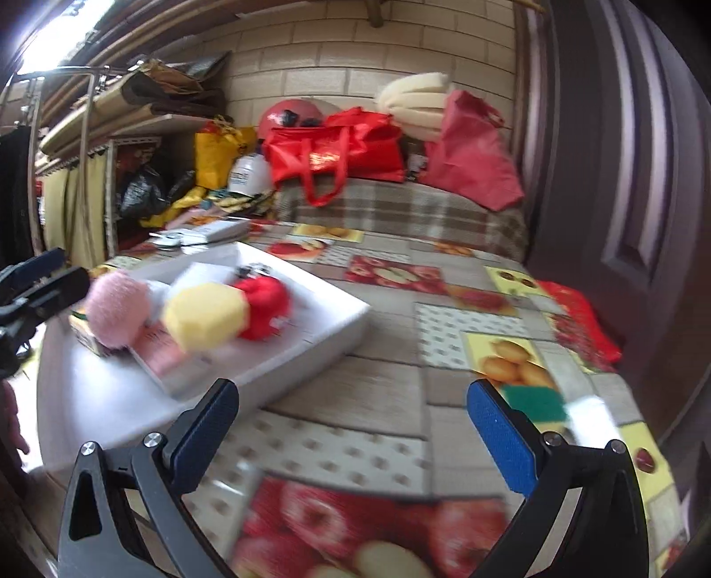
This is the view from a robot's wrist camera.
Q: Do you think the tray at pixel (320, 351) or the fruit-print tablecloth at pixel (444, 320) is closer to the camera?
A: the tray
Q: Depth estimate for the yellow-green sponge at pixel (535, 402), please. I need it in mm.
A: 173 mm
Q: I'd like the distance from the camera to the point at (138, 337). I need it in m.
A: 0.183 m
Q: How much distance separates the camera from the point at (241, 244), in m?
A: 0.375 m
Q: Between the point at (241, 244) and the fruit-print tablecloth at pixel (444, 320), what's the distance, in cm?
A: 30.1 cm
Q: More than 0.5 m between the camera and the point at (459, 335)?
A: no
